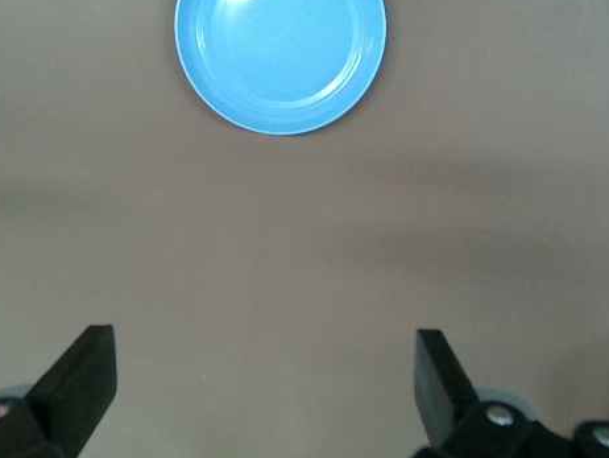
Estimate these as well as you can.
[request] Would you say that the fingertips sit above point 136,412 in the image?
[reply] yes
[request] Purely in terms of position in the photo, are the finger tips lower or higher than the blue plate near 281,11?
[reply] lower
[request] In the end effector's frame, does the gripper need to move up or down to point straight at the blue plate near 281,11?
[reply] up
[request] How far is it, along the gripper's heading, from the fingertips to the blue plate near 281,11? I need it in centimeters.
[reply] 34.9 centimeters
